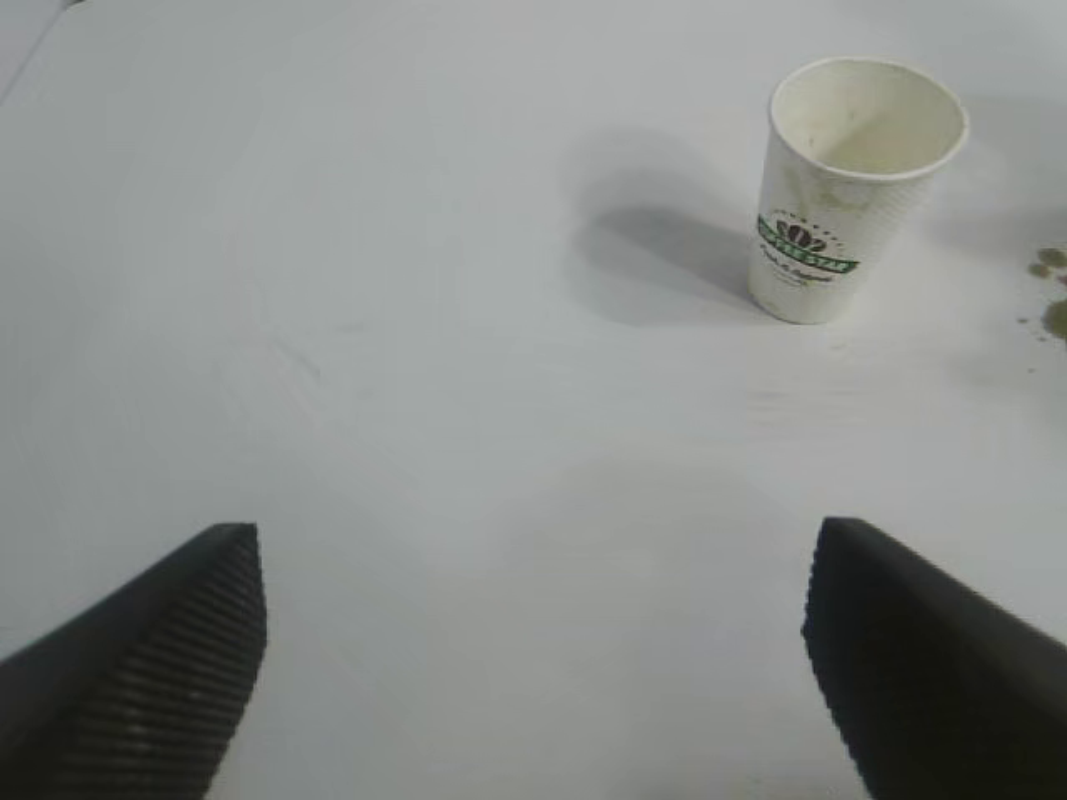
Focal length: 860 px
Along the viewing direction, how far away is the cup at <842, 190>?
371 mm.
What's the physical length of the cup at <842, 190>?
127 mm.
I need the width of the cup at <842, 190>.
73 mm.
